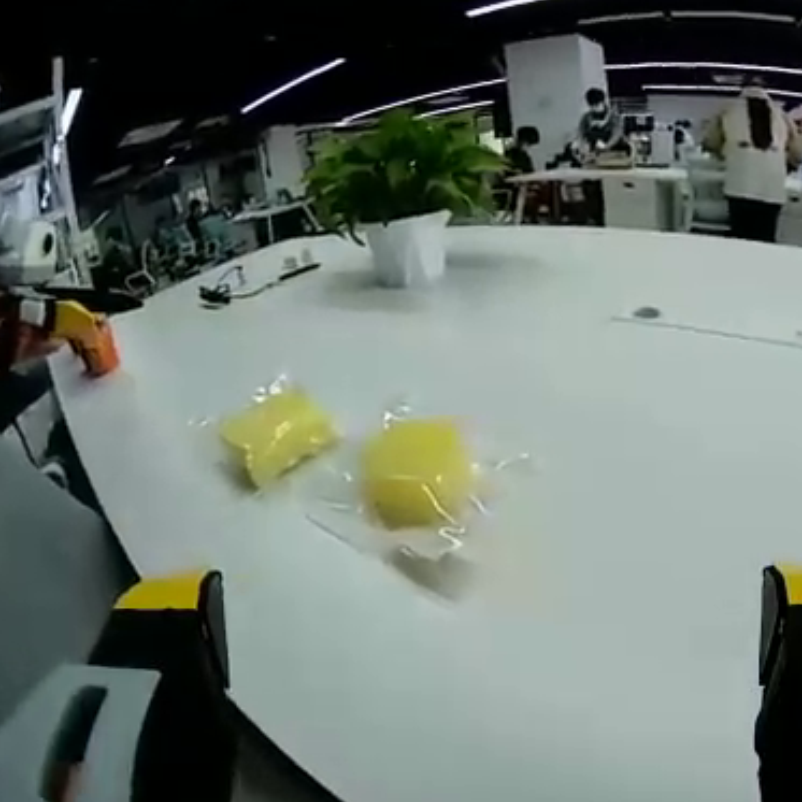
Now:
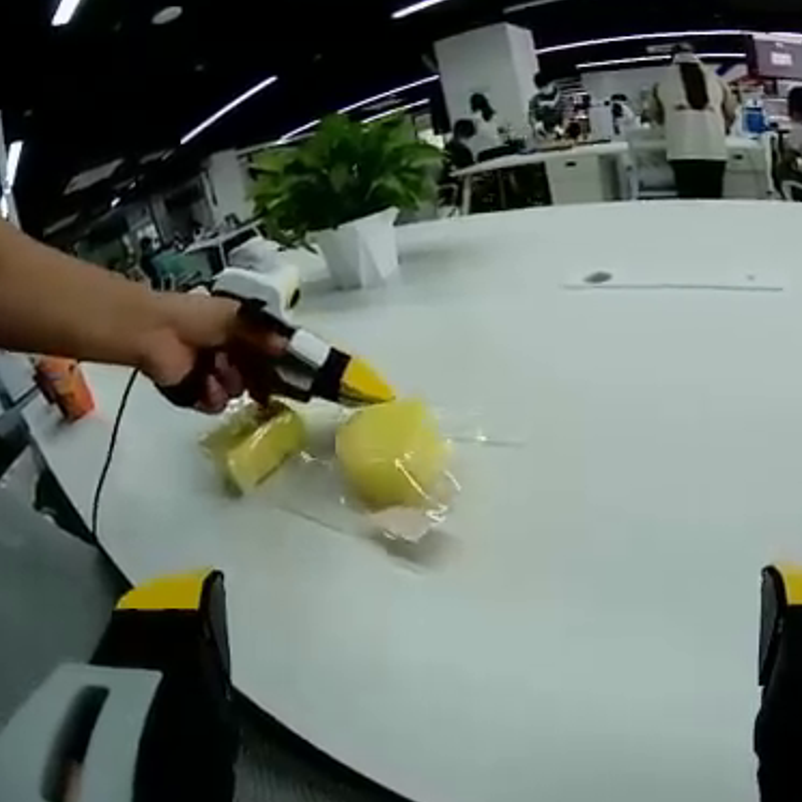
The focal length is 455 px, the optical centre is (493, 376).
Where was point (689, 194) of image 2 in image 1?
[741, 233]
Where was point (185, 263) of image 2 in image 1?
[232, 231]
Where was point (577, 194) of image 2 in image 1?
[631, 218]
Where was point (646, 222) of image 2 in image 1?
[699, 259]
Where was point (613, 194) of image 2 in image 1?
[667, 222]
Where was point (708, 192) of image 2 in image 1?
[761, 233]
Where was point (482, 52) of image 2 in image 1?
[552, 61]
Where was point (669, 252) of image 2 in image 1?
[720, 295]
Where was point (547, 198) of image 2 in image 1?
[600, 218]
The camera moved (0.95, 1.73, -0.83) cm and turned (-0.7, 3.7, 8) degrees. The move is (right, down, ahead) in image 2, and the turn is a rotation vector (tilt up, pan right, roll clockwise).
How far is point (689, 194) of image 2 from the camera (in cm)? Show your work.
Same point in image 1: (741, 233)
Lens distortion: too large to triangulate
Depth by eye: about 243.7 cm
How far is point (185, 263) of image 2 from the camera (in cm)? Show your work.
Same point in image 1: (232, 231)
Lens distortion: too large to triangulate
Depth by eye: about 479.3 cm
